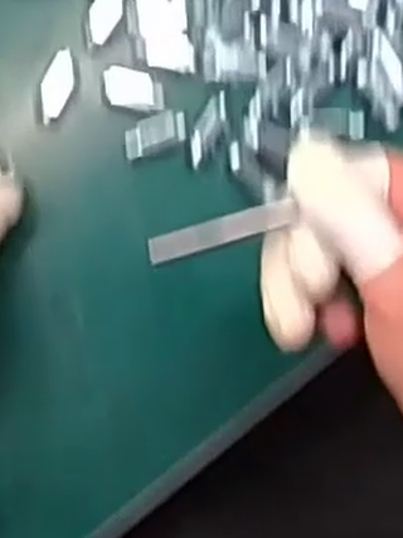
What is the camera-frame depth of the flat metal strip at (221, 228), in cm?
32.1
